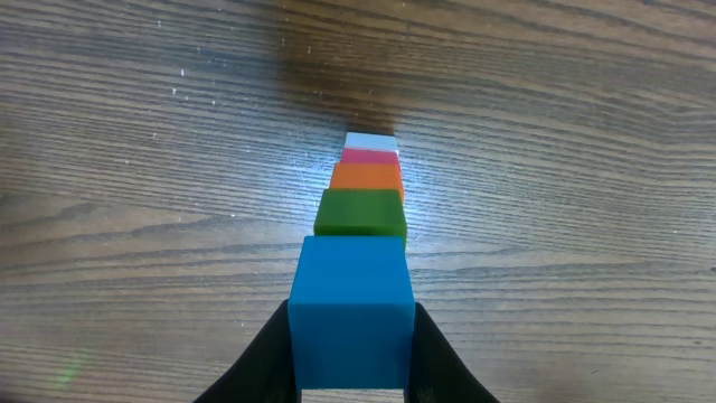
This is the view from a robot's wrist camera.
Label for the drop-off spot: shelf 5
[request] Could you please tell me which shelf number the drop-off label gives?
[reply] Shelf 5
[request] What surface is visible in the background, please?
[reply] A brown wood-grain surface
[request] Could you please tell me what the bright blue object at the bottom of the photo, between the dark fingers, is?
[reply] It is a blue cube-shaped block.
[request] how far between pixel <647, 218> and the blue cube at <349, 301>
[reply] Roughly 22.0 cm.
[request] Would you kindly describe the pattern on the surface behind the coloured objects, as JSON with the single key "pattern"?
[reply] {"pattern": "dark, streaky grain lines"}
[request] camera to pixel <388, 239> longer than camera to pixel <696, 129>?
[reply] Nope.
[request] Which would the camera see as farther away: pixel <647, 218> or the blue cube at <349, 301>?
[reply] Pixel <647, 218>.
